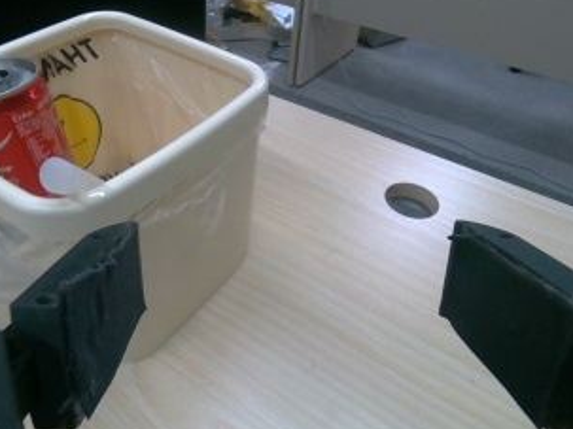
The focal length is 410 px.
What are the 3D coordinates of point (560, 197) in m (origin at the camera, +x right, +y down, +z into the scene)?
(0.925, -0.058, 1.462)

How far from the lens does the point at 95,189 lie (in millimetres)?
158

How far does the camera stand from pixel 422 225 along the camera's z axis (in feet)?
1.223

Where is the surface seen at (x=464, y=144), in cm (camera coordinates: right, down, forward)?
(68.3, -27.1, 164.3)

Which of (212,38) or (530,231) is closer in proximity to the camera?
(530,231)

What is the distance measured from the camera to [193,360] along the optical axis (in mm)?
263

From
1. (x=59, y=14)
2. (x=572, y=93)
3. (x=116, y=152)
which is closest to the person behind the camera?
(x=116, y=152)

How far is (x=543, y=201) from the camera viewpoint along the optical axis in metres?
0.413

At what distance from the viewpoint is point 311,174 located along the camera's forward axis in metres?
0.410

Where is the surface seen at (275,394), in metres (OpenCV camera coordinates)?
(-0.007, 0.111, 0.254)

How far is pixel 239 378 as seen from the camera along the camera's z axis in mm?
257

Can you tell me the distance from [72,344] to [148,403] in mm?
208

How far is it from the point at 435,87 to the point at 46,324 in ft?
6.913

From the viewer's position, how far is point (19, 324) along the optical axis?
0.197 ft

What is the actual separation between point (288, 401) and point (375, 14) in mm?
1553

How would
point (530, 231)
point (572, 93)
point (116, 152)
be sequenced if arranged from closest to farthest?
1. point (116, 152)
2. point (530, 231)
3. point (572, 93)

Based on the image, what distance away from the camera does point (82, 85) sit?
0.292 meters

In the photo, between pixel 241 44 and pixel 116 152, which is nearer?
pixel 116 152

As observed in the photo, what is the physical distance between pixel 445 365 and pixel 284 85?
170.7 centimetres

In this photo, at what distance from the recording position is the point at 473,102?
1879 millimetres

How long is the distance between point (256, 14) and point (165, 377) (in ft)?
7.910

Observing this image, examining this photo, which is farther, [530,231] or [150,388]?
[530,231]

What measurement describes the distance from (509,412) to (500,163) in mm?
1491
